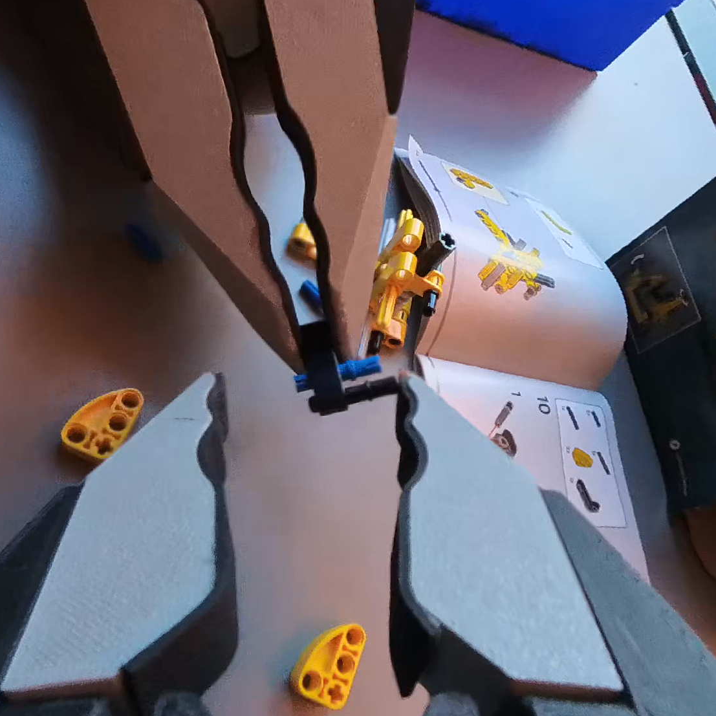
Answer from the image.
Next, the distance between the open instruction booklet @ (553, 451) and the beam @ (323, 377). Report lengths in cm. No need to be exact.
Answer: About 13 cm.
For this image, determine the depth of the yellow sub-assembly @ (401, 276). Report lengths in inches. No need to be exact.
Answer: About 7 in.
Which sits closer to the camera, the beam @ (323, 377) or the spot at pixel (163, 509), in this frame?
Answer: The spot at pixel (163, 509).
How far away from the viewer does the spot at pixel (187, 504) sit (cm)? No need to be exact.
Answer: About 8 cm.
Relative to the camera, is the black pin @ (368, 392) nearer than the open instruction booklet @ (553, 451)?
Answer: Yes.
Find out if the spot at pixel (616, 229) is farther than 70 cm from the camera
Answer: No.
